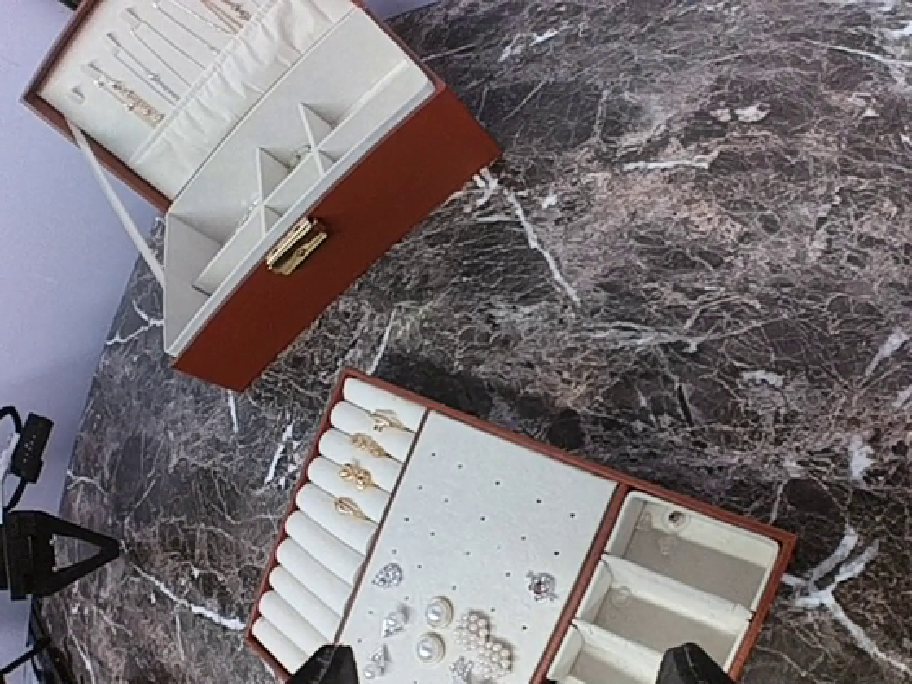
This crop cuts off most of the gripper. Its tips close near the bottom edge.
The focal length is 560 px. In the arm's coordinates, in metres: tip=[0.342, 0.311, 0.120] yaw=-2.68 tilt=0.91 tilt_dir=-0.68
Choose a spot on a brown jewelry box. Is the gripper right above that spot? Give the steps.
Brown jewelry box: at (627, 487)
Going straight down, the gripper lands at: (644, 633)
Error right in the image ≈ -0.001 m
Error up in the image ≈ 0.051 m
Image right, in the arm's axes = (cos(yaw), sin(yaw)) = (cos(-2.68), sin(-2.68)) = (-0.895, -0.445)
Image up, in the arm's axes = (-sin(yaw), cos(yaw)) = (0.445, -0.895)
Move = error right * image right + error up * image up = -0.001 * (-0.895, -0.445) + 0.051 * (0.445, -0.895) = (0.024, -0.045) m
New position = tip + move = (0.342, 0.311) + (0.024, -0.045) = (0.366, 0.266) m
Length of the move = sqrt(0.024^2 + (-0.045)^2) = 0.051 m
Lined up (within 0.02 m)? 0.051 >= 0.02, so no
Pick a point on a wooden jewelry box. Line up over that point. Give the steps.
Wooden jewelry box: at (290, 137)
Going straight down, the gripper lands at: (644, 633)
Error right in the image ≈ -0.232 m
Error up in the image ≈ 0.335 m
Image right, in the arm's axes = (cos(yaw), sin(yaw)) = (cos(-2.68), sin(-2.68)) = (-0.895, -0.445)
Image up, in the arm's axes = (-sin(yaw), cos(yaw)) = (0.445, -0.895)
Move = error right * image right + error up * image up = -0.232 * (-0.895, -0.445) + 0.335 * (0.445, -0.895) = (0.357, -0.197) m
New position = tip + move = (0.342, 0.311) + (0.357, -0.197) = (0.699, 0.114) m
Length of the move = sqrt(0.357^2 + (-0.197)^2) = 0.408 m
Lined up to begin with (within 0.02 m)? 0.408 >= 0.02, so no
